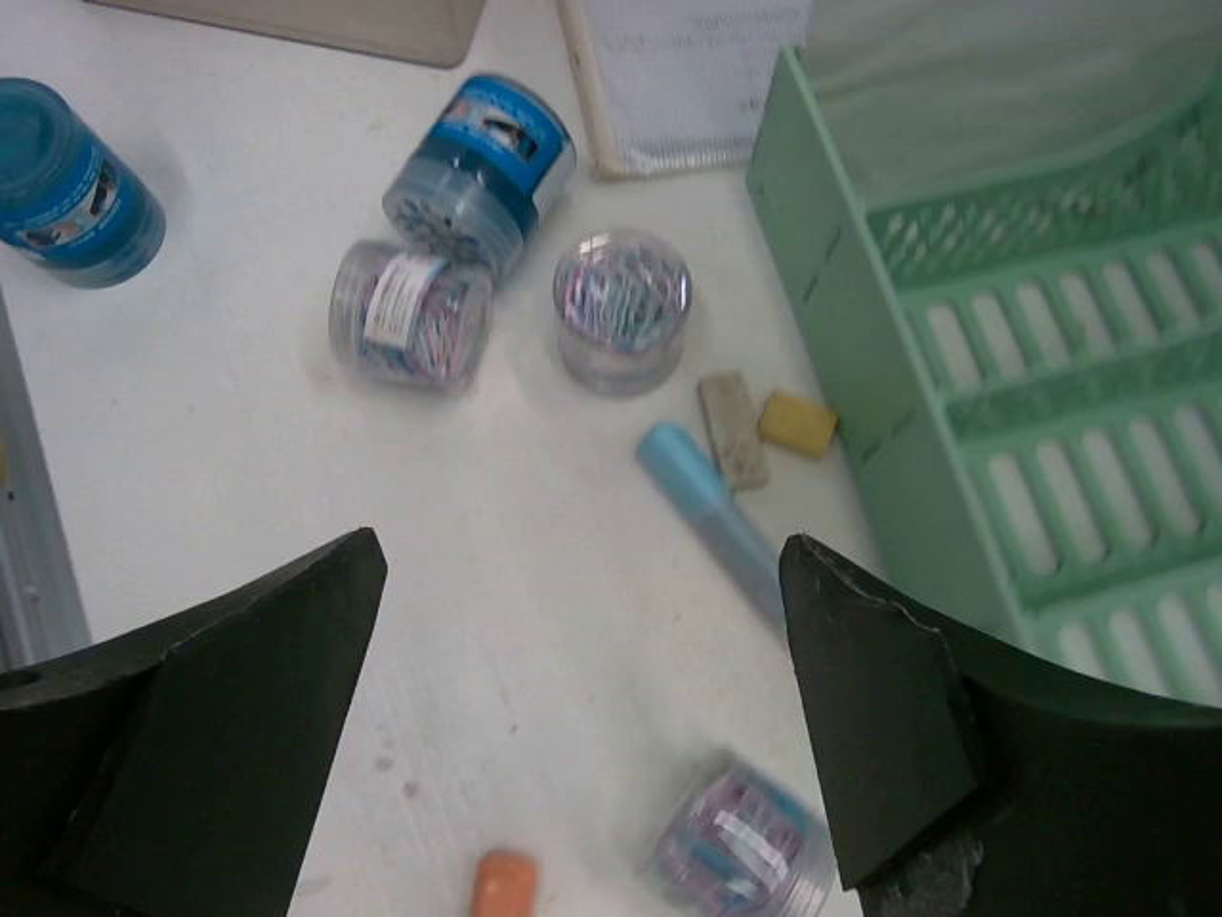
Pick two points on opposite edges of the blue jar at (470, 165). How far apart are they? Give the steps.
Physical size ≈ 6.2 cm
Endpoints: (426, 136), (545, 216)
Size in the image = √((545 − 426)² + (216 − 136)²) = 143 px
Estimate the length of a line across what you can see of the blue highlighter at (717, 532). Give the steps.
Physical size ≈ 2.1 cm
Endpoints: (704, 543), (742, 514)
Size in the image = √((742 − 704)² + (543 − 514)²) = 48 px
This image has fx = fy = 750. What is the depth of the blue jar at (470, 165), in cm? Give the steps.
Distance from the camera = focal length × physical size / size in the image = 750 × 6.2 / 143 = 32.5 cm
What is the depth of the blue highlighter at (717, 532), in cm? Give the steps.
Distance from the camera = focal length × physical size / size in the image = 750 × 2.1 / 48 = 32.8 cm
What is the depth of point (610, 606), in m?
0.33
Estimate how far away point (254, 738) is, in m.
0.10
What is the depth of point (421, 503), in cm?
34.3
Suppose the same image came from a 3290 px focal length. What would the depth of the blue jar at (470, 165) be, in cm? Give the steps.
Distance from the camera = focal length × physical size / size in the image = 3290 × 6.2 / 143 = 142.6 cm
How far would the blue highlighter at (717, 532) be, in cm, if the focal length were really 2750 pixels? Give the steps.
Distance from the camera = focal length × physical size / size in the image = 2750 × 2.1 / 48 = 120.3 cm
